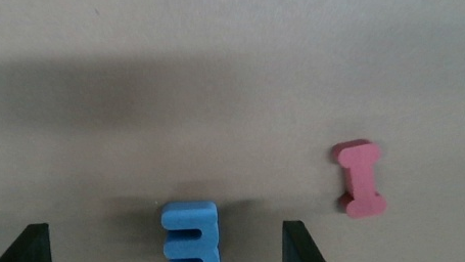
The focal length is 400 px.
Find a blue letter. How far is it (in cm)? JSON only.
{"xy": [192, 243], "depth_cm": 16.6}
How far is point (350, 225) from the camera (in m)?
0.18
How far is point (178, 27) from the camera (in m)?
0.16
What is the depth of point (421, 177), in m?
0.17
